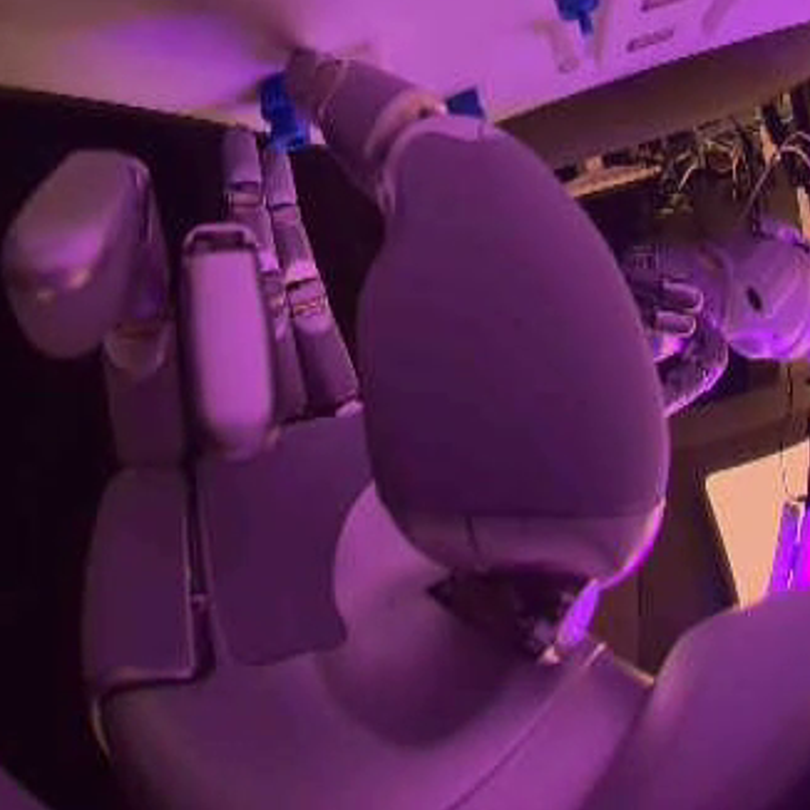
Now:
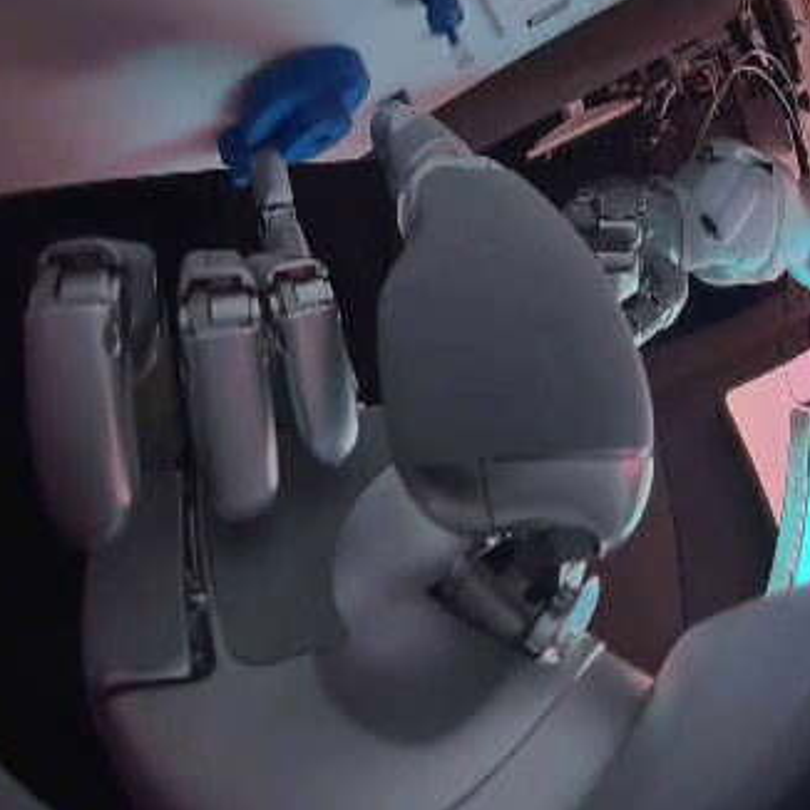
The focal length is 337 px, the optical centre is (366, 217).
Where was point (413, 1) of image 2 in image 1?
out of view
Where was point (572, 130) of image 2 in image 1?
[591, 185]
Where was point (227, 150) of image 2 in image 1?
[272, 98]
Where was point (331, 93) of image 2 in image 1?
moved
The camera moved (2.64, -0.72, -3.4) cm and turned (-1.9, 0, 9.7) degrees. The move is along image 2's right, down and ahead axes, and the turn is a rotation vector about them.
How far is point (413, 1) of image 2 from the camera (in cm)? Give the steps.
Same point in image 1: out of view, so can't triangulate
Depth by eye ~ 12.2 cm
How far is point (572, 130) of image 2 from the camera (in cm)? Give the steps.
Same point in image 1: (591, 185)
Lens distortion: too large to triangulate
Depth by eye ~ 135.0 cm
